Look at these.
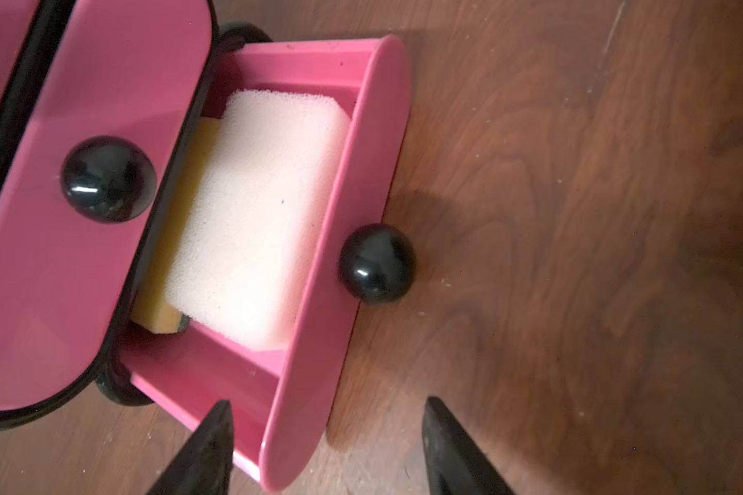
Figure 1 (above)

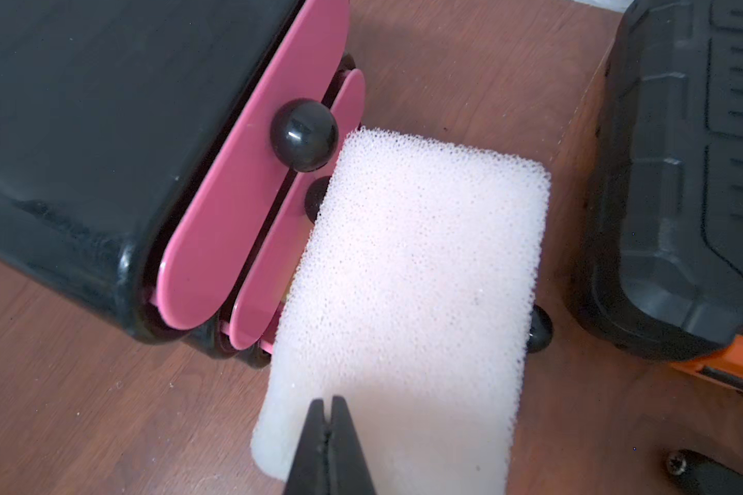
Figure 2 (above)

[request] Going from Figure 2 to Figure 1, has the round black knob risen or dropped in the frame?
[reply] dropped
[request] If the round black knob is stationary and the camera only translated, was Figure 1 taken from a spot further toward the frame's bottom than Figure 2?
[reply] no
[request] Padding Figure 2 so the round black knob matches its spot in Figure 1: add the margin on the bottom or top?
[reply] top
